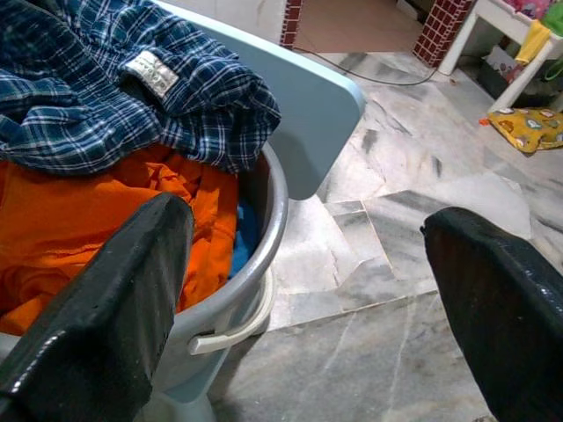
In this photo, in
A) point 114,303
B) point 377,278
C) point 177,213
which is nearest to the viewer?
point 114,303

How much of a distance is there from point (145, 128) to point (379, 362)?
84.8 centimetres

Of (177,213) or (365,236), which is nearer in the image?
(177,213)

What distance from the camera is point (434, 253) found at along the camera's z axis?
0.098 metres

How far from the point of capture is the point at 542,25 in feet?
4.727

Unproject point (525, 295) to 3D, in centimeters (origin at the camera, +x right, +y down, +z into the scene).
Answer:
(4.4, 1.6, 6.2)

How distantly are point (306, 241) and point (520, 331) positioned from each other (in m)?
1.032

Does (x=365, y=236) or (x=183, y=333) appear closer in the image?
(x=183, y=333)

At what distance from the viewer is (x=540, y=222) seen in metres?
1.293

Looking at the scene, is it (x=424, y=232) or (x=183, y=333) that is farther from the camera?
(x=183, y=333)

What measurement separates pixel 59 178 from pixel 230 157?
0.505 ft

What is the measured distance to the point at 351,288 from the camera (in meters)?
1.016

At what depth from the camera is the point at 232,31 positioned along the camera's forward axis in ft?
1.483

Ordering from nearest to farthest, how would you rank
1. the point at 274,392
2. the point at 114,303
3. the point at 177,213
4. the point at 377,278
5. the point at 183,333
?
1. the point at 114,303
2. the point at 177,213
3. the point at 183,333
4. the point at 274,392
5. the point at 377,278

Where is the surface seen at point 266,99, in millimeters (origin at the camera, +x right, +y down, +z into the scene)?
(-13, -109, 354)

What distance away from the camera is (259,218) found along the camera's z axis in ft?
1.361

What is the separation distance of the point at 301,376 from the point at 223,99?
73.5 centimetres

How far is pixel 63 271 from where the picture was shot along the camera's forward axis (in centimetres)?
26.2

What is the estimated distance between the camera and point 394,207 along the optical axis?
4.054 ft

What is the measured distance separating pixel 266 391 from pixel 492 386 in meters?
0.847

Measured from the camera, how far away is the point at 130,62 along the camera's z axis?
296 millimetres

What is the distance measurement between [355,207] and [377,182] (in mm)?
162

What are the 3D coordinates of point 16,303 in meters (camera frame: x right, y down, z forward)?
(-0.202, 0.074, 0.272)
